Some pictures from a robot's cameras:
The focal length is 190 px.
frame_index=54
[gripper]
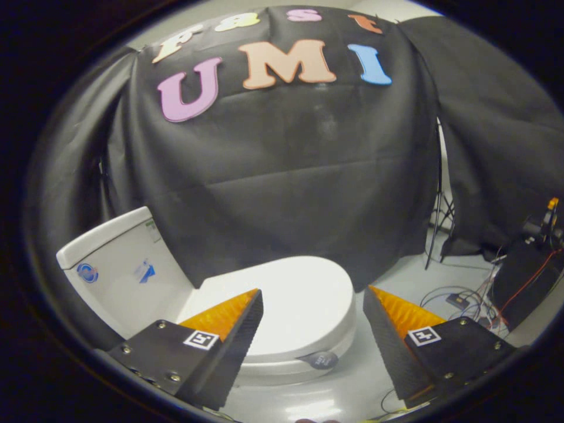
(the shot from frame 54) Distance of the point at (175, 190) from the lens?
About 26.6 inches.
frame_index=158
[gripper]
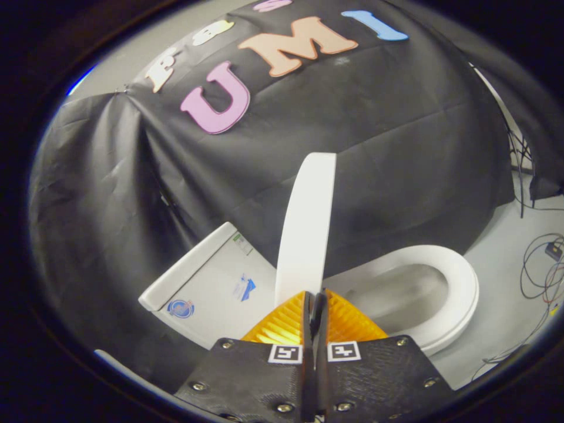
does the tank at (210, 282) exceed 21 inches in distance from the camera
Nope.
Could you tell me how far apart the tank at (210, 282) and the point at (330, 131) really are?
About 22.6 inches.
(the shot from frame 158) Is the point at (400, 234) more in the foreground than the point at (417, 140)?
Nope.
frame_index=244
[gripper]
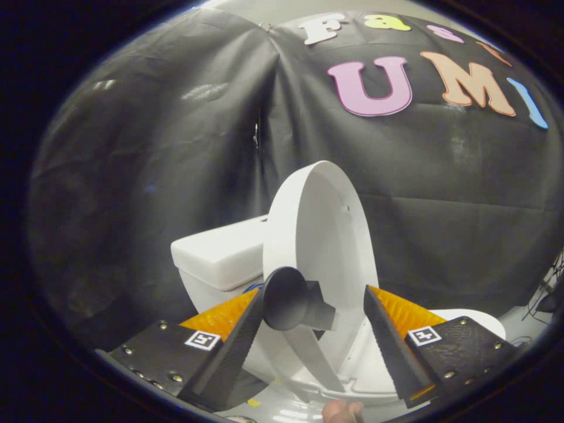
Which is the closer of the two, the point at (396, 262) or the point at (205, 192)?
The point at (205, 192).
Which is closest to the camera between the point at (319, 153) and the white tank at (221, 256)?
The white tank at (221, 256).
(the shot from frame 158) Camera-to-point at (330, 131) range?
About 21.6 inches.
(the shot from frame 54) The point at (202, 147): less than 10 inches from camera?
Nope.
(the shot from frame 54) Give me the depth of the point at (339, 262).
About 29.7 inches.
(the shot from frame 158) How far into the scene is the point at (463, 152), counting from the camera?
About 16.2 inches.
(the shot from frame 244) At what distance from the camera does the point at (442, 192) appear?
About 17.1 inches.
